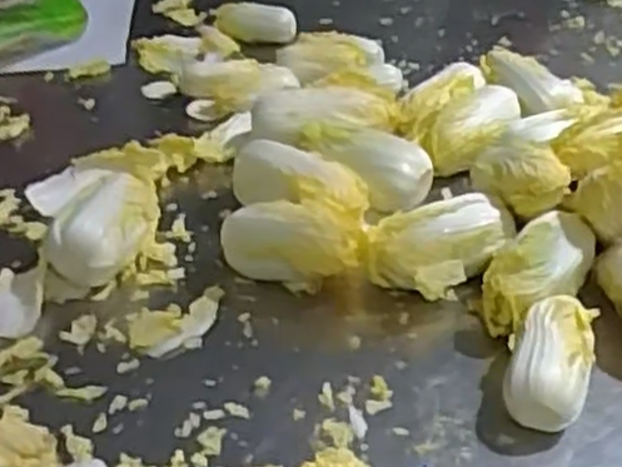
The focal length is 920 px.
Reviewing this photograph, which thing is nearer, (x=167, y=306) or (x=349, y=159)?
(x=167, y=306)

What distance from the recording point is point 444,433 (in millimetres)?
725

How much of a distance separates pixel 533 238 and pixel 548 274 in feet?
0.168

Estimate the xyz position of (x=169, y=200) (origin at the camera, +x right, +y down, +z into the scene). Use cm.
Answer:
(-14.9, -3.4, 102.1)

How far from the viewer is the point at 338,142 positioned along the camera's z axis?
96.6 centimetres

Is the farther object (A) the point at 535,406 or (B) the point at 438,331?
(B) the point at 438,331

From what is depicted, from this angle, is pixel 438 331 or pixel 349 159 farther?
pixel 349 159

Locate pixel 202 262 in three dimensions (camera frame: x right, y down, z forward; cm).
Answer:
(-10.4, 2.8, 92.3)

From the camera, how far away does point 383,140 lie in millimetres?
966

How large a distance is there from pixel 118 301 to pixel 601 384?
44.3cm

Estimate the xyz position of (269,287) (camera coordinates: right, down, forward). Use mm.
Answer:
(-37, 51, 879)

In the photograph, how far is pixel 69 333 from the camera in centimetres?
85.0

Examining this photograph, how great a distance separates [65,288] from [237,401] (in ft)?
0.725

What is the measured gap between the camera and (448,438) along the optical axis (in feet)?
2.360

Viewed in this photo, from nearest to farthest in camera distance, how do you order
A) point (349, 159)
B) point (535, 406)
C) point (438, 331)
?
point (535, 406)
point (438, 331)
point (349, 159)

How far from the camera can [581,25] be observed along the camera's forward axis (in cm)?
131.8

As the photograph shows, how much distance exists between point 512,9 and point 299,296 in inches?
27.10

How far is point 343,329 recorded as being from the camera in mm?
835

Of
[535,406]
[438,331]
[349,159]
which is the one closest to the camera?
[535,406]

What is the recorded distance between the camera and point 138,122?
1.161 meters

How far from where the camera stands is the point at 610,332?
0.770 m

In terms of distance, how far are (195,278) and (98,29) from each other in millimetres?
623

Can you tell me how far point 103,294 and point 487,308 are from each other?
1.160 feet
